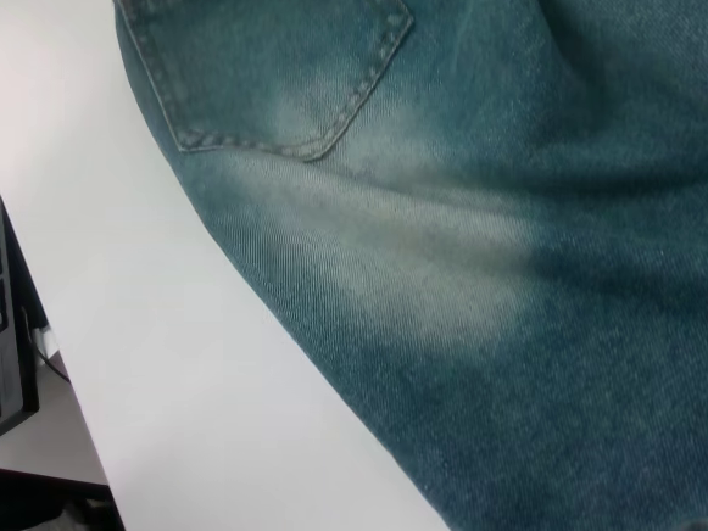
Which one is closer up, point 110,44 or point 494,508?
point 494,508
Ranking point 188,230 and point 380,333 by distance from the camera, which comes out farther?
point 188,230
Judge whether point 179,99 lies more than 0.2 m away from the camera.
Yes
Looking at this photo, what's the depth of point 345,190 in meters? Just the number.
0.285
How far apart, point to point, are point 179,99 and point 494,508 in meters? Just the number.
0.223
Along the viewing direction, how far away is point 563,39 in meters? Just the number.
0.251
